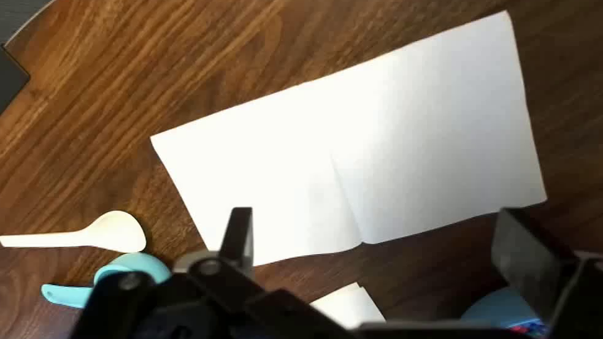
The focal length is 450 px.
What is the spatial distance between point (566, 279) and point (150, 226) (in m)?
0.292

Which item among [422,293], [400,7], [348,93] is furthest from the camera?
[422,293]

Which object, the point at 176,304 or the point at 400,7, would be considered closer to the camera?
the point at 176,304

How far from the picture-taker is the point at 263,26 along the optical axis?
10.56 inches

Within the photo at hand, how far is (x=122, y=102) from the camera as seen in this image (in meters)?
0.304

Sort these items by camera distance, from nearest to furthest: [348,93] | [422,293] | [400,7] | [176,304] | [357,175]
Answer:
1. [176,304]
2. [400,7]
3. [348,93]
4. [357,175]
5. [422,293]

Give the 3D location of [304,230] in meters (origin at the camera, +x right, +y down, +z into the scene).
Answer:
(0.002, 0.044, 0.324)

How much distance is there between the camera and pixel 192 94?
0.963 feet

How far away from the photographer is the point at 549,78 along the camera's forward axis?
255 millimetres

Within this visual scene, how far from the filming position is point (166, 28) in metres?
0.278

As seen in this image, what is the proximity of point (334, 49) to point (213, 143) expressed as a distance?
0.339ft

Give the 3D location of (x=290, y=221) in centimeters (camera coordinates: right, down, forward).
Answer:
(-0.8, 3.7, 32.2)

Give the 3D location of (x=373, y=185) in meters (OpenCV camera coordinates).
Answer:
(0.047, 0.011, 0.300)

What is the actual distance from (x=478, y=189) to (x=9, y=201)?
0.357 m

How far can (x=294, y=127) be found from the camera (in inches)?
11.49

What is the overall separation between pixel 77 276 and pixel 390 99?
302 mm

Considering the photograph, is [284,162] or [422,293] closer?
[284,162]

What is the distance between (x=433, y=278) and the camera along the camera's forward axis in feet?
1.064

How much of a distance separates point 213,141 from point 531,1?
20.3cm

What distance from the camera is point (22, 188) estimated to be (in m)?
0.352

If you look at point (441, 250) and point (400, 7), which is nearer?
point (400, 7)

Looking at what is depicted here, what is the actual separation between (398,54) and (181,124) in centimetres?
14.8

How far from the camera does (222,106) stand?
0.963ft
